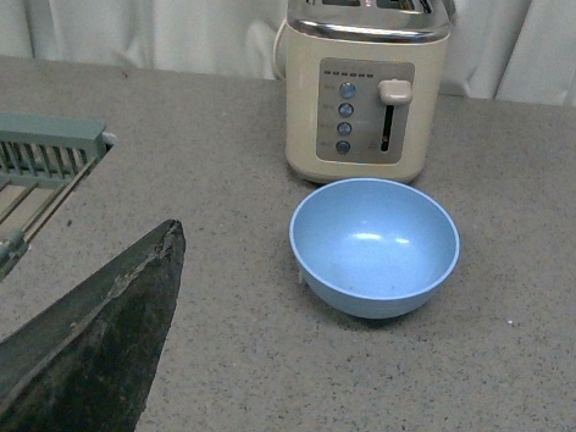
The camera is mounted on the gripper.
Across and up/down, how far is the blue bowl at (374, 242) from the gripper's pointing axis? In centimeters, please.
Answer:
The gripper should go 2.5 cm right and 23.1 cm down.
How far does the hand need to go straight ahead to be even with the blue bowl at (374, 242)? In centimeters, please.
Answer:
About 26.6 cm, forward only.
